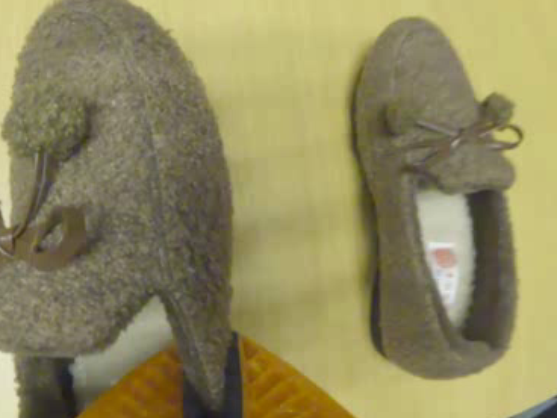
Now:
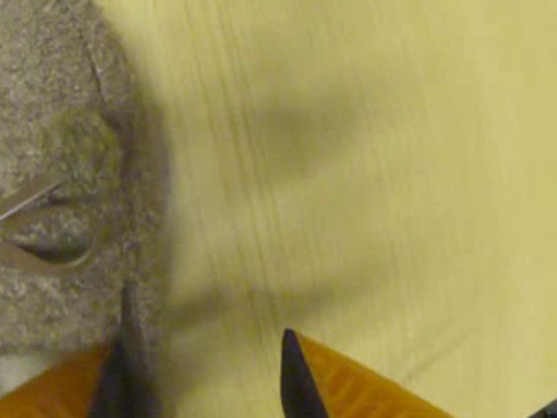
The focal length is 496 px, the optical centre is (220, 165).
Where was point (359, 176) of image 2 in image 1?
[545, 172]
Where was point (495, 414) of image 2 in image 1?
out of view
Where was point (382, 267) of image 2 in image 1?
[556, 225]
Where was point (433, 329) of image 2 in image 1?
out of view
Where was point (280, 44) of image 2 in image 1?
[508, 97]
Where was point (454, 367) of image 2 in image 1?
out of view
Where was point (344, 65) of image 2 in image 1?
[534, 113]
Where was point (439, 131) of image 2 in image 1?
out of view
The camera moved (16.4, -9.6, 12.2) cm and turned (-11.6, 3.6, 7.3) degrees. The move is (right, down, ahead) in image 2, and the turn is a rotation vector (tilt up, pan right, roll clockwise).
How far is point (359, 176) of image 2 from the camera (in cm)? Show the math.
In image 1: (545, 172)
Lens distortion: too large to triangulate
Depth by eye: about 20.8 cm
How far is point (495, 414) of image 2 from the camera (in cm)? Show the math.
In image 1: out of view, so can't triangulate
Depth by eye: about 22.1 cm
